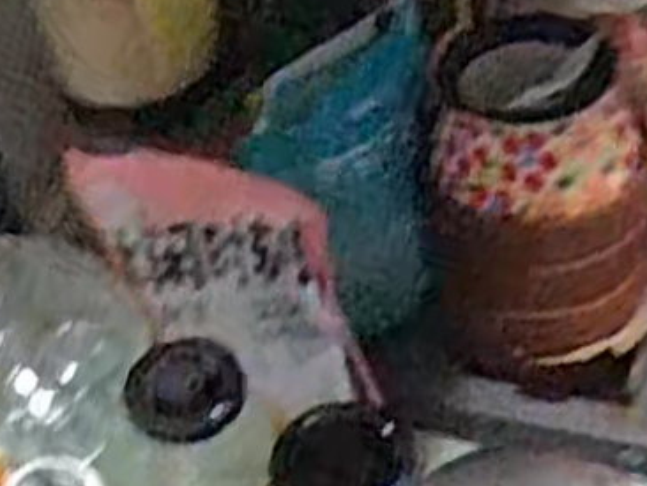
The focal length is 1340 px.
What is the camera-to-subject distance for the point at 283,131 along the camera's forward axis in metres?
0.586

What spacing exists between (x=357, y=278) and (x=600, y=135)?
132 mm

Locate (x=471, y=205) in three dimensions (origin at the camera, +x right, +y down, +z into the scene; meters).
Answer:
(0.065, -0.016, 0.587)

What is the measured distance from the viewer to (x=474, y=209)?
1.929ft

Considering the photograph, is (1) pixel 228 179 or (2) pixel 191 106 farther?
(2) pixel 191 106

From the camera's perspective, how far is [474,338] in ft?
2.070

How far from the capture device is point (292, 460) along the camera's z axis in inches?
21.68

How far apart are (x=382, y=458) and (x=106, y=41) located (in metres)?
0.220

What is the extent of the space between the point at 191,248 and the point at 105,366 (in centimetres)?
6.1

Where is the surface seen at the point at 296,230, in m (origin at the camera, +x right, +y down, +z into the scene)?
(-0.011, -0.005, 0.539)

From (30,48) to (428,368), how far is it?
238mm

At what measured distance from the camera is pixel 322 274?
1.799 feet

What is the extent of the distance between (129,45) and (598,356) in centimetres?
25.8

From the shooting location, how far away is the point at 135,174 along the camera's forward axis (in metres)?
0.576

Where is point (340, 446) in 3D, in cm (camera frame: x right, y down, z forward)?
(0.7, 8.3, 55.3)

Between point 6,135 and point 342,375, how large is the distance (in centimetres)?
19.6

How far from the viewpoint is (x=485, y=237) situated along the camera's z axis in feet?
1.958

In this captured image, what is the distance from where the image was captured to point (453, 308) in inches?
24.59

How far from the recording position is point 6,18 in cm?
59.2
